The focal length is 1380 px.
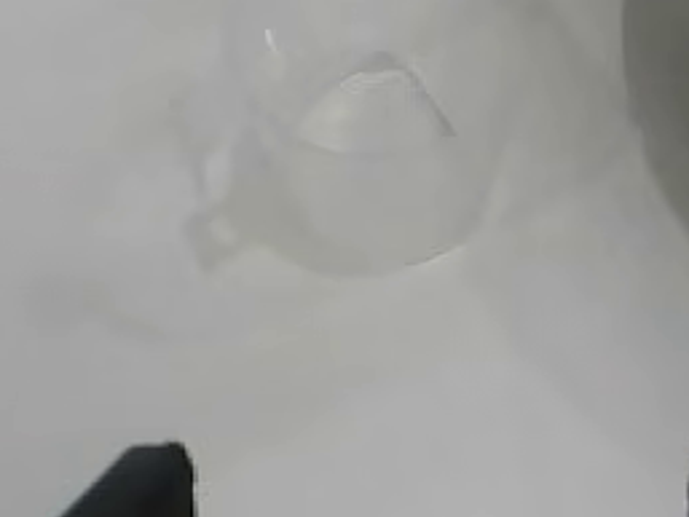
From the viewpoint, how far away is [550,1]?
38.6 cm

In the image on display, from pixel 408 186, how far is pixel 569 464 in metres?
0.08

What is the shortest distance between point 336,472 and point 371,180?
0.07 metres

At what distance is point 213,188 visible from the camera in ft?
1.20

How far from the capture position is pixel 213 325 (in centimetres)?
35.2

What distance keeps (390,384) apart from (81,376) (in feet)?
0.25

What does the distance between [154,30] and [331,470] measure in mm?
134

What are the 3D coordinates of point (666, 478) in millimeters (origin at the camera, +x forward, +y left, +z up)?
(332, -78, -54)

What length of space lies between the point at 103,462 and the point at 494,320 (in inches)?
4.03

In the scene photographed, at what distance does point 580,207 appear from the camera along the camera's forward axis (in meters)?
0.36

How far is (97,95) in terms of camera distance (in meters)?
0.38

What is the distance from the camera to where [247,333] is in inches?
13.84

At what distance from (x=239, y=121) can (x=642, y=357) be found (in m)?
0.12

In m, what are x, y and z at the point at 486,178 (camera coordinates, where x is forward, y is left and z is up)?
(0.365, -0.038, 0.021)

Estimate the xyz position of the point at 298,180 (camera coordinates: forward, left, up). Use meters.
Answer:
(0.363, 0.012, 0.020)

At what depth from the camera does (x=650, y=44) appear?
1.243ft

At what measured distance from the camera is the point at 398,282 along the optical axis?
355 mm

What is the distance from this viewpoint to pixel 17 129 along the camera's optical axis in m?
0.38
